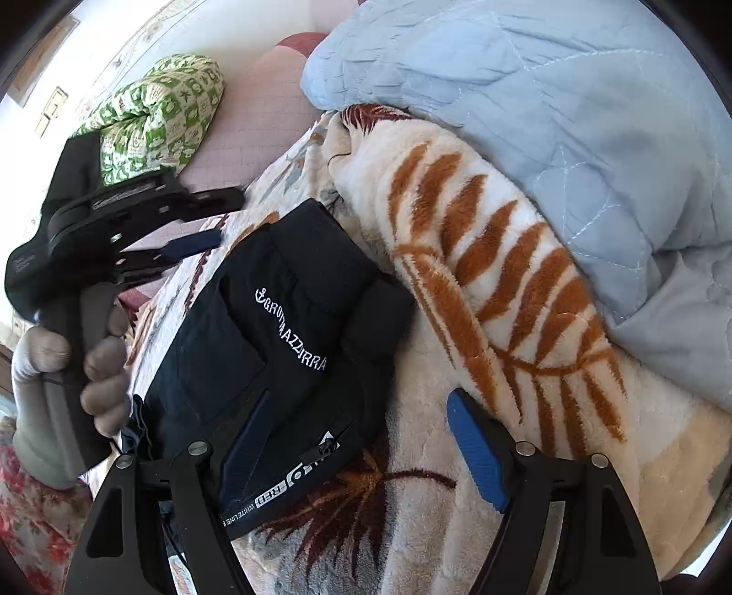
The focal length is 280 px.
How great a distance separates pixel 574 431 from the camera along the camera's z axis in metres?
0.071

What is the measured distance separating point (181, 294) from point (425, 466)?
437 mm

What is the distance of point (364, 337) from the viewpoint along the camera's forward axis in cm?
13.6

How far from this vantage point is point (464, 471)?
0.097 metres

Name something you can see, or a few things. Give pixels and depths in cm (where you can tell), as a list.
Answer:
- pink sheet (266, 101): 39.2 cm
- light blue quilt (549, 101)
- cream leaf-print blanket (481, 284): 10.3 cm
- black pants (284, 348): 15.2 cm
- green patterned pillow (160, 110)
- floral cloth (28, 517)

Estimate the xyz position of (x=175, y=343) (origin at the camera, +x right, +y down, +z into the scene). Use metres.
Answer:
(-0.177, 0.027, 0.225)

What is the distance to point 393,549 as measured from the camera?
0.308 ft

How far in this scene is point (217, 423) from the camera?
167 millimetres

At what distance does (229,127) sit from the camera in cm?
40.0

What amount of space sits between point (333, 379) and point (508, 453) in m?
0.094

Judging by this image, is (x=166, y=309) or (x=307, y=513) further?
(x=166, y=309)

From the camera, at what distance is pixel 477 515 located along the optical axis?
0.081 meters

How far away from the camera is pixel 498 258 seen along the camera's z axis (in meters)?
0.103

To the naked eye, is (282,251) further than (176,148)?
No

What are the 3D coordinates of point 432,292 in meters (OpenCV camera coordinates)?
(0.025, -0.008, 0.098)

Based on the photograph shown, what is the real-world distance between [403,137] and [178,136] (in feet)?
1.446
